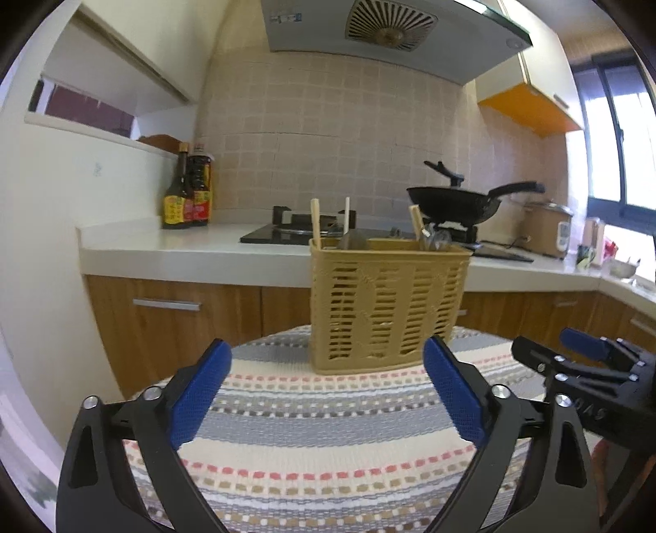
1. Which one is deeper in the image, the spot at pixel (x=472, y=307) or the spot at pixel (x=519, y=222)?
the spot at pixel (x=519, y=222)
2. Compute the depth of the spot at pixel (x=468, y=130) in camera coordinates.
0.906 m
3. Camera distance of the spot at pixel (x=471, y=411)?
0.066 m
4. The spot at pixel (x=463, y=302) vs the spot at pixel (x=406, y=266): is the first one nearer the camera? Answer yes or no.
no
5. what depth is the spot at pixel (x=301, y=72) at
0.788 m
